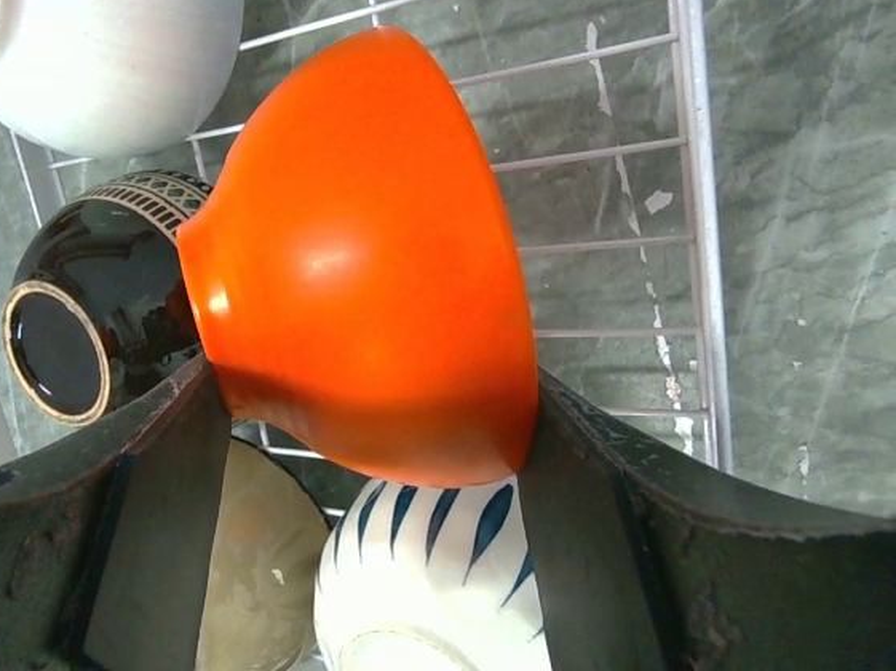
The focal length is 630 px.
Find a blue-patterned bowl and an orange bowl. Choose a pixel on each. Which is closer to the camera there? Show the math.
Blue-patterned bowl: pixel (425, 575), depth ≈ 18.7 cm
Orange bowl: pixel (347, 254), depth ≈ 10.9 cm
Compare the depths: 10.9 < 18.7
Closer to the camera: orange bowl
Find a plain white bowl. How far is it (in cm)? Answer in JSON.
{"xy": [85, 23], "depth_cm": 17.9}
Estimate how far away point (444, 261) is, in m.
0.105
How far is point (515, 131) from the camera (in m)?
0.227
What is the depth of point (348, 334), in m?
0.111
